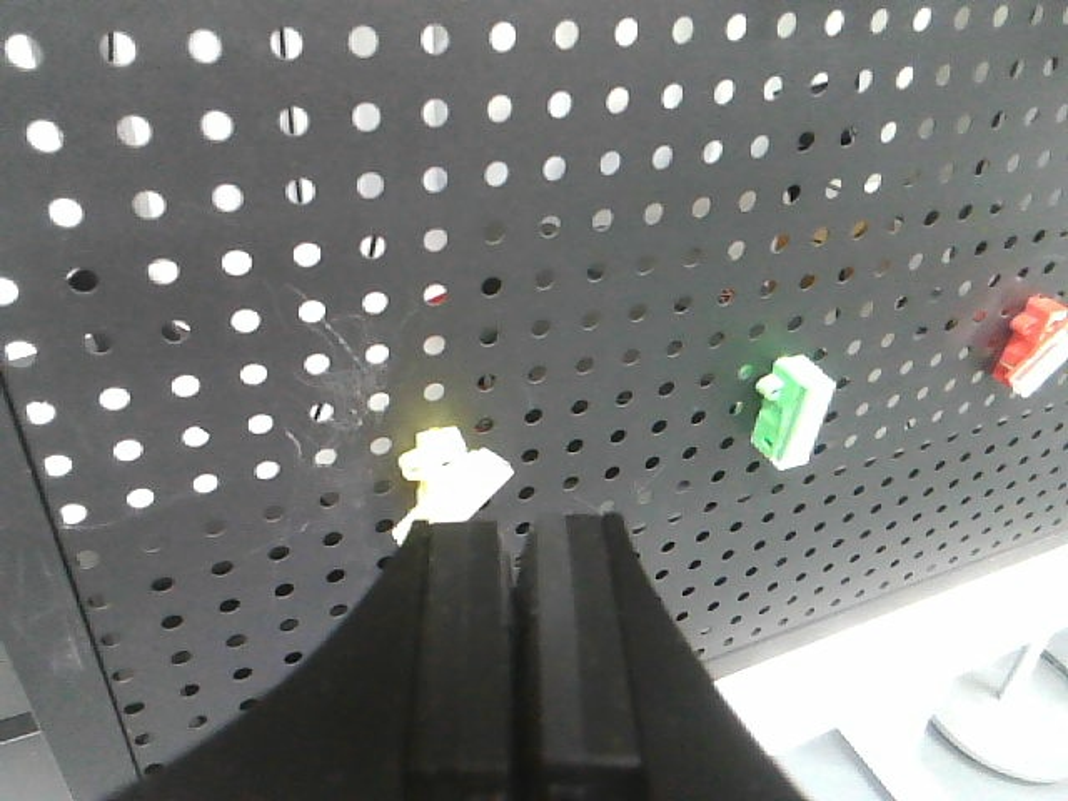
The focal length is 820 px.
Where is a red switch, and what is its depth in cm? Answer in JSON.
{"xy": [1035, 342], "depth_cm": 32.0}
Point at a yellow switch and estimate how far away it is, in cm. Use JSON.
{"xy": [453, 473], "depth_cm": 24.1}
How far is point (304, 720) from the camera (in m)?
0.070
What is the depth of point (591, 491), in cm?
28.6
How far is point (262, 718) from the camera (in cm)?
7.1
